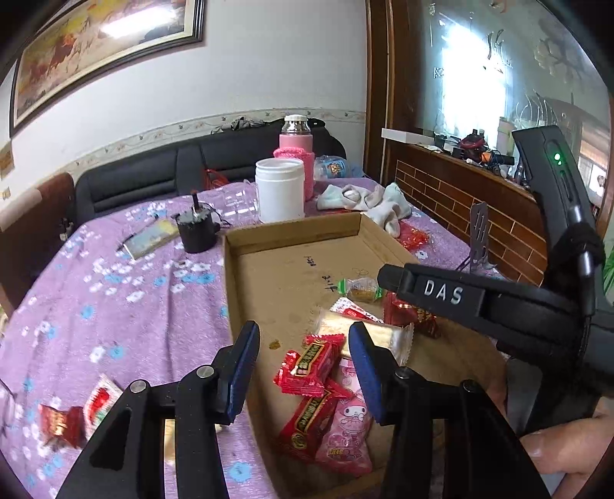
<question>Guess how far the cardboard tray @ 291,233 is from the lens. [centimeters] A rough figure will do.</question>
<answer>33</answer>
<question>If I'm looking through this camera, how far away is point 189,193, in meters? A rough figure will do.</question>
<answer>1.18</answer>
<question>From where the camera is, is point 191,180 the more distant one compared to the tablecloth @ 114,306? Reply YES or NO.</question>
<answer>YES</answer>
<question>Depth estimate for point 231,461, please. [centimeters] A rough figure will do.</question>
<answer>12</answer>
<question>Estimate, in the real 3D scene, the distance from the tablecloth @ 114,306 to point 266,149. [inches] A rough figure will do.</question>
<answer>51</answer>
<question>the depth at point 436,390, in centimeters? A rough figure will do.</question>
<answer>6</answer>
